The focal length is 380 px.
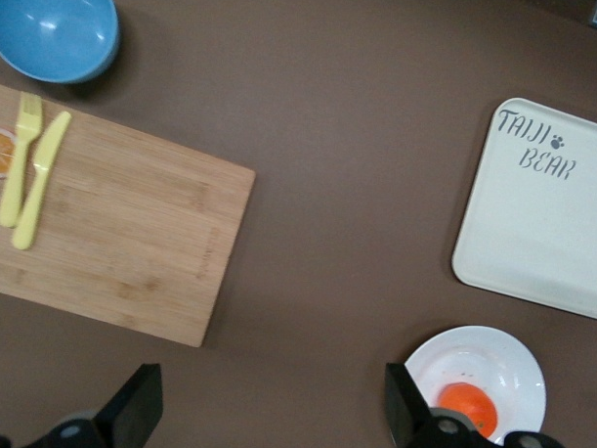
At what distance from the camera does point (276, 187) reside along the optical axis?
49.5 cm

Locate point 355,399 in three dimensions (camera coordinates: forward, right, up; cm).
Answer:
(52.0, 7.8, -24.3)

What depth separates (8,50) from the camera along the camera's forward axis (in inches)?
16.33

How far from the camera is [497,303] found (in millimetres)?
537

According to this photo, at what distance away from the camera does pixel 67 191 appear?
0.45m

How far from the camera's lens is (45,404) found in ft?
1.56

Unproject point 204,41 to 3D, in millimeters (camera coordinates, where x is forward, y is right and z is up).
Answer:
(476, -118, 229)

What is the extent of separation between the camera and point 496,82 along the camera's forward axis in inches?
20.51

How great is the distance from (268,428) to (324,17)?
1.809 feet

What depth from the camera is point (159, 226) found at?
1.534 feet

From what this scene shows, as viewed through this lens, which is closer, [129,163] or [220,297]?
[129,163]

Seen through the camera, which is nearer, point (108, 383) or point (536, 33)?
point (108, 383)

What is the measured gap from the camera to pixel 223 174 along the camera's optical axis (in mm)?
473

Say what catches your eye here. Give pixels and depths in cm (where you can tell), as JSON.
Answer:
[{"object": "orange", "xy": [467, 406]}, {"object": "plate", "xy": [514, 359], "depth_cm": 52.1}]

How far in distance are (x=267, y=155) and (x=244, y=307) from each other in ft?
0.66

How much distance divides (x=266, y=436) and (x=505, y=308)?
0.38 meters

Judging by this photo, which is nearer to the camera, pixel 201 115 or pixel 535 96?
pixel 201 115

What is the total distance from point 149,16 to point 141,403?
483 millimetres
